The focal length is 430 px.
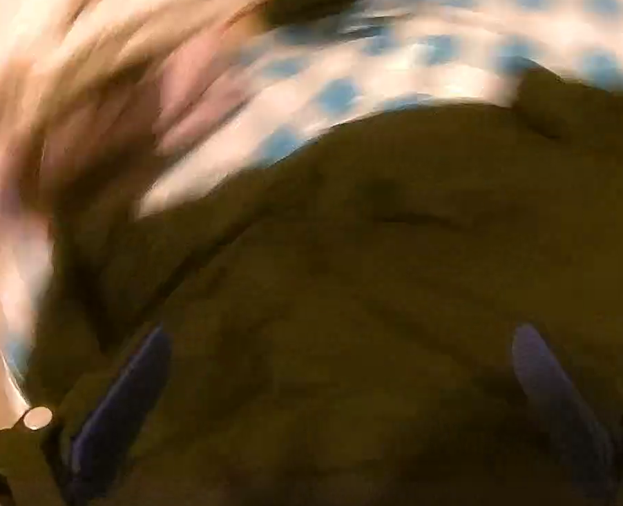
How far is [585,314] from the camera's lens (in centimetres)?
19.5

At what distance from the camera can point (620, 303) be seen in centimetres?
18.8

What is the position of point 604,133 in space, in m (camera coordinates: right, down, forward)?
(0.213, -0.083, 0.249)

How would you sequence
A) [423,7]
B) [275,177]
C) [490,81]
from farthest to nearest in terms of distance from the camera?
[423,7] → [490,81] → [275,177]

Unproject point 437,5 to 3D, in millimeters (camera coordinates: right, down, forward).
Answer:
(178, -354, 517)

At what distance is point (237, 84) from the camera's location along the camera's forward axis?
19.83 inches

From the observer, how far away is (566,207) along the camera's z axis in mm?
225

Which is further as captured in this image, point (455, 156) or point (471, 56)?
point (471, 56)

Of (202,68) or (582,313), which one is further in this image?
(202,68)

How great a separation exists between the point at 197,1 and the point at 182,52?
0.102m

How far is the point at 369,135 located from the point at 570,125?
15.8cm

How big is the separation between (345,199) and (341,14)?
0.534m

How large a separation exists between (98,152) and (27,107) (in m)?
0.102

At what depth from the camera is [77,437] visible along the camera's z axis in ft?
0.242

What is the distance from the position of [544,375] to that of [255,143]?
1.531ft

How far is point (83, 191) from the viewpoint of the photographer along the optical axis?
1.407ft

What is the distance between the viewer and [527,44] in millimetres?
403

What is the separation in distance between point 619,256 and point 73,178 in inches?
19.52

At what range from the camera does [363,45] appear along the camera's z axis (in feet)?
1.859

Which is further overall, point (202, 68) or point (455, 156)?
point (202, 68)

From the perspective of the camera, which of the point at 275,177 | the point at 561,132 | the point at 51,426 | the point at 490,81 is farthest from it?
the point at 490,81

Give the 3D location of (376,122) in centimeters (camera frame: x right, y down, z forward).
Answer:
(5.2, -10.6, 33.3)

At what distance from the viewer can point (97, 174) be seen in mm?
430
